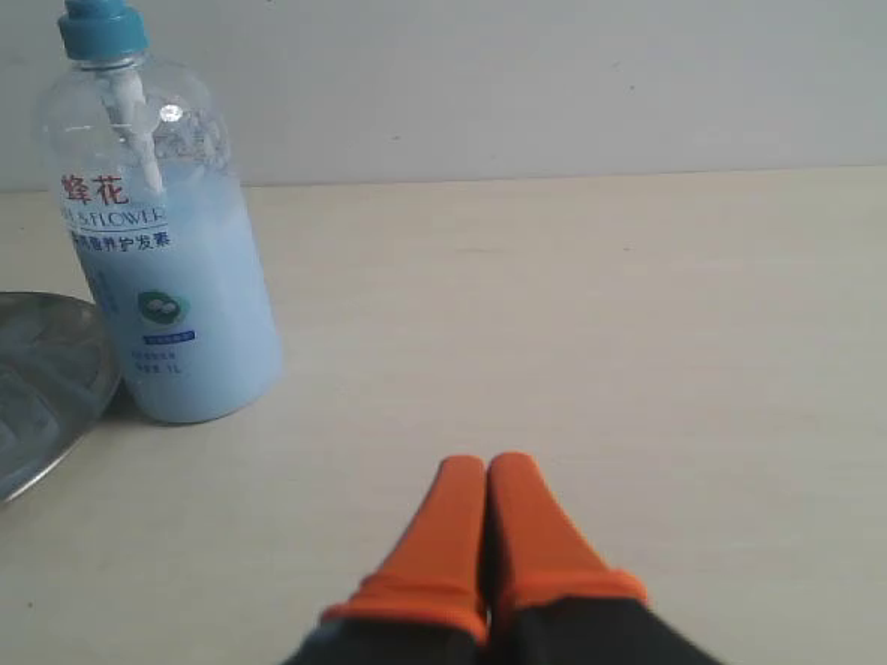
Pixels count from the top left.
Operator: How far does the camera sit from the blue bottle @ (173, 297)?
Robot: 370 mm
Operator: Where does the steel plate @ (45, 382) sit, left or right, with respect to the gripper?
Robot: left
Operator: Need the left-right offset of the blue bottle @ (173, 297) wrt the fingertips.
Robot: left 150 mm
Operator: How far into the scene is the steel plate @ (45, 382), counting from the camera?
Robot: 449 mm
